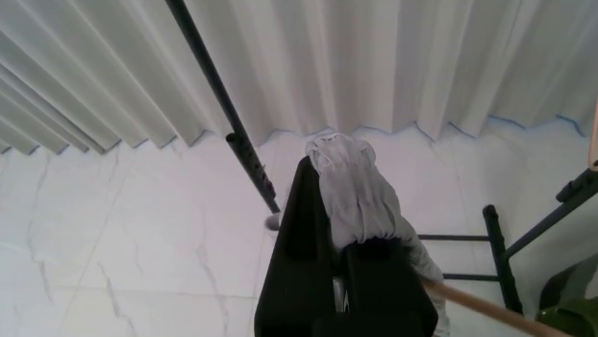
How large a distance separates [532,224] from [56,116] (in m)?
2.168

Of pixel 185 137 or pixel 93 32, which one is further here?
pixel 185 137

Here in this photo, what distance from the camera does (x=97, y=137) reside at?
65.26 inches

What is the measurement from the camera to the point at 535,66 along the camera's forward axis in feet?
3.649

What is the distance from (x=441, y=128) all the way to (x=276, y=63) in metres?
0.741

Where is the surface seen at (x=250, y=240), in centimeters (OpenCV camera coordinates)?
(-20.2, 30.1, 130.4)

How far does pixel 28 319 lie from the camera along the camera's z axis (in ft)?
4.193

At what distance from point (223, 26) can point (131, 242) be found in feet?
3.344

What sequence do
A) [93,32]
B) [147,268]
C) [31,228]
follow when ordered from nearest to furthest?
1. [93,32]
2. [147,268]
3. [31,228]

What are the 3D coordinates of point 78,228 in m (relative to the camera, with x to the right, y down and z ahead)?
(-1.072, 0.293, 1.496)

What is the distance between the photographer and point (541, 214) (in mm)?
1159

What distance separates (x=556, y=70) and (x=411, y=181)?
63.3 cm

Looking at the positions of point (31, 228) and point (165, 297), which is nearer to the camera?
point (165, 297)

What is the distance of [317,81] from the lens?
1280 mm

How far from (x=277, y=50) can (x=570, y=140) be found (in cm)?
126.6

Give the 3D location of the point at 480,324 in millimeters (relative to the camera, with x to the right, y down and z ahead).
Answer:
(592, 511, 1006)

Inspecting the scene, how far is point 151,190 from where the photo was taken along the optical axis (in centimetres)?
153.1

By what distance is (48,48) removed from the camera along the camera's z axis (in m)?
1.212

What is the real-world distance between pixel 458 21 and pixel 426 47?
5.56 inches

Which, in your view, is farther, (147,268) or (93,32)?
(147,268)

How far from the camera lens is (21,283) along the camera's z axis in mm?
1377

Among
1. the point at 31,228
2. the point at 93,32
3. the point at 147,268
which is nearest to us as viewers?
the point at 93,32

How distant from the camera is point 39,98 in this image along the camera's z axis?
145.2 centimetres
